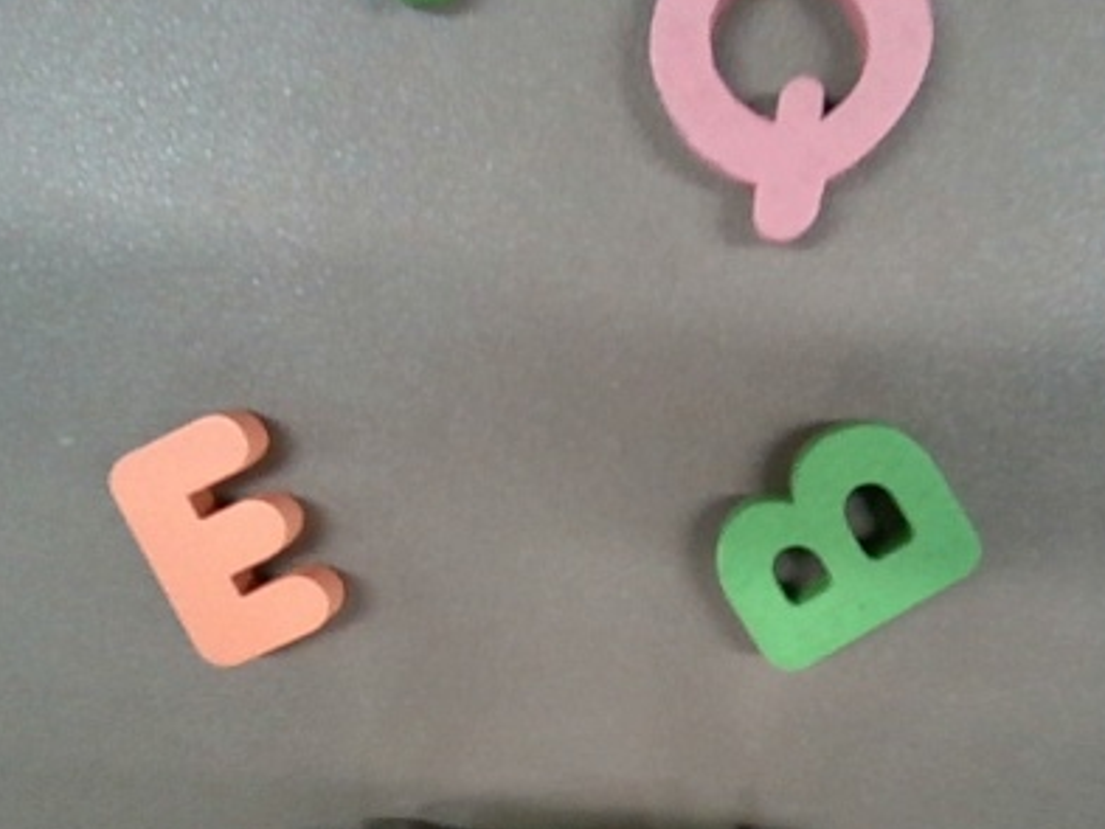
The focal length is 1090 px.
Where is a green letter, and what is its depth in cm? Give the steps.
Position in the image: (923, 549)
Opposite edges: (730, 603), (942, 476)
Size in pixels = sqrt((942 - 730)**2 + (603 - 476)**2) = 247 px
Physical size ~ 3.1 cm
Depth = focal length * physical size / size in pixels = 1090 * 3.1 / 247 = 13.7 cm
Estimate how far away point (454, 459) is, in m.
0.148
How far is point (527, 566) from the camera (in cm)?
15.0
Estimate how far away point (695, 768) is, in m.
0.155
